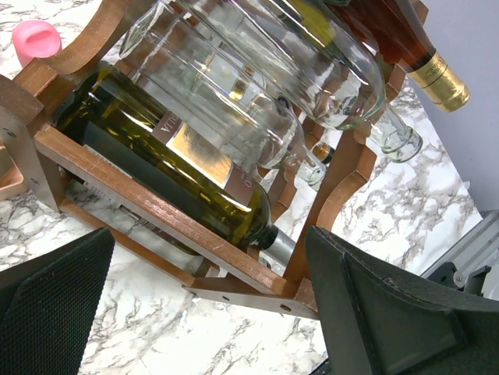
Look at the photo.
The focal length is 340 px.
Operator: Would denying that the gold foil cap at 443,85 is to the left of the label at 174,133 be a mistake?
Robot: no
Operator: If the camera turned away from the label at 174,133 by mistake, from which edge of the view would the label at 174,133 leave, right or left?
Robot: left
